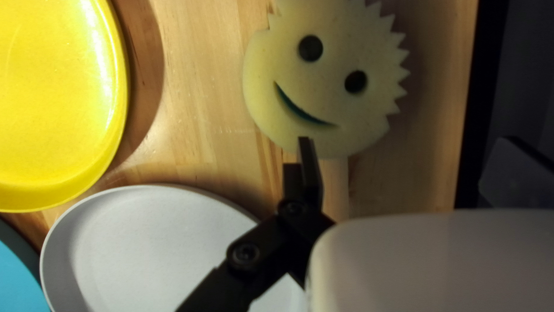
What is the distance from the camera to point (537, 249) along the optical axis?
6.8cm

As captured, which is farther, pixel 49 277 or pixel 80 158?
pixel 49 277

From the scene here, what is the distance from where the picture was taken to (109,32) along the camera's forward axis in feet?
0.701

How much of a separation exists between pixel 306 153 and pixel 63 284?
30.8cm

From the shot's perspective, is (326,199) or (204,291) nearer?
(204,291)

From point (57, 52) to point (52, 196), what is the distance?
0.391 ft

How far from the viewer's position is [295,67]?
0.590 ft

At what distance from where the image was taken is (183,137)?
0.245m

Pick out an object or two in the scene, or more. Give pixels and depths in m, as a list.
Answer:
- sponge [323, 87]: 0.183 m

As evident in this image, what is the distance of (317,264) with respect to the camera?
2.81 inches

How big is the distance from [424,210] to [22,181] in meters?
0.347

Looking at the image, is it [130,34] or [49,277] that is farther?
[49,277]

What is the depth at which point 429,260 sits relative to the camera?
0.220 ft

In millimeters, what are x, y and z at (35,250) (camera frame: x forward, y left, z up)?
(305, 238, -96)

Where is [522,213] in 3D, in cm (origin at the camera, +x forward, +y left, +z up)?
(7.9, -6.4, -1.5)

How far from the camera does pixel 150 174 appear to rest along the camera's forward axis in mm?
261

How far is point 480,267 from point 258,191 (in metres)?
0.201

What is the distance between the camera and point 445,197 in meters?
0.246
